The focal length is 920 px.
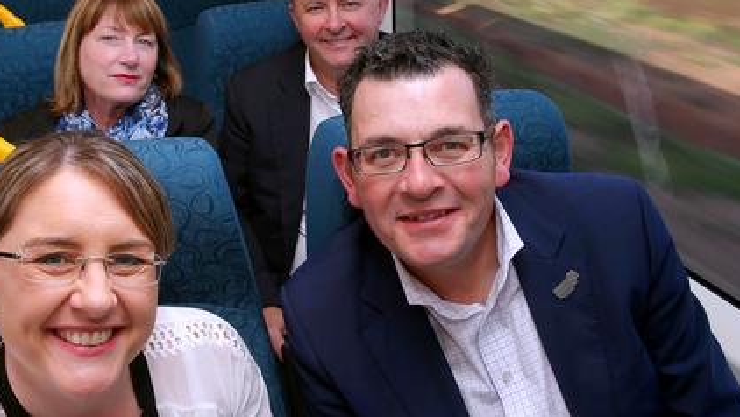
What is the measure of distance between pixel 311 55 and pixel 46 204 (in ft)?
4.26

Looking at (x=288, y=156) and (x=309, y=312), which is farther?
(x=288, y=156)

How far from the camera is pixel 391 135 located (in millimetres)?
1262

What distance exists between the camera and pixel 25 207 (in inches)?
39.8

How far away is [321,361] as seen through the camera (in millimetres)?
1316

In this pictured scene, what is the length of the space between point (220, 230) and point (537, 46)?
4.27 feet

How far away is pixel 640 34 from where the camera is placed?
1942 mm

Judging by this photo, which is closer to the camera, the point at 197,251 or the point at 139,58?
the point at 197,251

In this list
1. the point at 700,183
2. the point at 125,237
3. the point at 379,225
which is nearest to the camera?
the point at 125,237

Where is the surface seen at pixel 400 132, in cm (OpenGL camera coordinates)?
(4, 10, -126)

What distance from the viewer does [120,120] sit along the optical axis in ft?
7.38

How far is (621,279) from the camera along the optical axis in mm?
1331

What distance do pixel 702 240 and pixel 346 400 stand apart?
84 cm

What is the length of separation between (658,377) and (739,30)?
66 centimetres

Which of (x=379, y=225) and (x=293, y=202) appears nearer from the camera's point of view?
(x=379, y=225)

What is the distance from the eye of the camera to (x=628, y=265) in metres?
1.34

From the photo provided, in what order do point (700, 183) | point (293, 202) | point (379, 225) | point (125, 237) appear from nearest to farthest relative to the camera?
point (125, 237) → point (379, 225) → point (700, 183) → point (293, 202)

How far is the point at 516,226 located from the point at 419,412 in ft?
1.00

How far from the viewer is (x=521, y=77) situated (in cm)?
250

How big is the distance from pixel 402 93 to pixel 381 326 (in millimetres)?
334

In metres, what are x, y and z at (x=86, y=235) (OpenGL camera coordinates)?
(-0.31, -0.03, -1.01)

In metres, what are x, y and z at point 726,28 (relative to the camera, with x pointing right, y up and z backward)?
(0.63, 0.32, -1.68)

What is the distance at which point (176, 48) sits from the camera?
3517 millimetres
